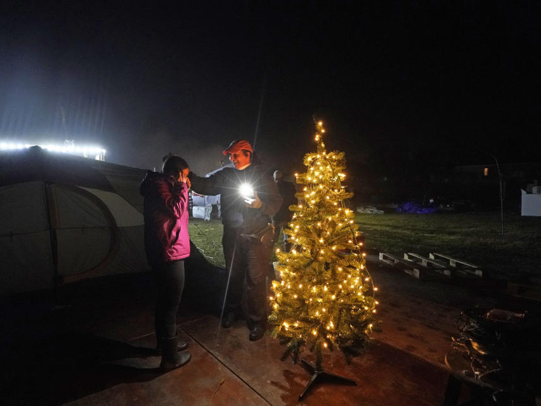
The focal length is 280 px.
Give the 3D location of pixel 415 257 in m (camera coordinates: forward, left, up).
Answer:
(7.26, -3.71, -1.41)

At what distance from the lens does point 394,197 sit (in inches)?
1139

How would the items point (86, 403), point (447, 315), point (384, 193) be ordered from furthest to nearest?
point (384, 193)
point (447, 315)
point (86, 403)

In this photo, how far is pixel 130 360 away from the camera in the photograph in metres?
2.99

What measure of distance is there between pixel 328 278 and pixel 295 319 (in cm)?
53

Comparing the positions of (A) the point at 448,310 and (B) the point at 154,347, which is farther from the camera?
(A) the point at 448,310

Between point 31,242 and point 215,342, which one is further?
point 31,242

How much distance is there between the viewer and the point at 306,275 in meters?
2.86

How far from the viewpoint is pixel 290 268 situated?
293 centimetres

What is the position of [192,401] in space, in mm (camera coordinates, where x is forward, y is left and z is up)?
(2422, 694, -1761)

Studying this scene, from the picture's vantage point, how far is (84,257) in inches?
206

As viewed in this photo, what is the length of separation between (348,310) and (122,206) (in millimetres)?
4705

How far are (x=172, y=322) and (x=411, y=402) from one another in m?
2.30

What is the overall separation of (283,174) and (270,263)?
2034 millimetres

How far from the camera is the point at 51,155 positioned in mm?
3995

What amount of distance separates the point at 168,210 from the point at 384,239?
1007cm

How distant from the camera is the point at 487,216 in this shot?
718 inches

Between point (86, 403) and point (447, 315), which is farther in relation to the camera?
point (447, 315)

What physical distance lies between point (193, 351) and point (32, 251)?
3.79m

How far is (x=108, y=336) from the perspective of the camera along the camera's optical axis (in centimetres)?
347

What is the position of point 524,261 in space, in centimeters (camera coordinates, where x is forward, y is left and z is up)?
(759, -666, -154)

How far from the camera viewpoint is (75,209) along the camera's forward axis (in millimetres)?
5154

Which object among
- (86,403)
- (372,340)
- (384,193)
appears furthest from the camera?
(384,193)
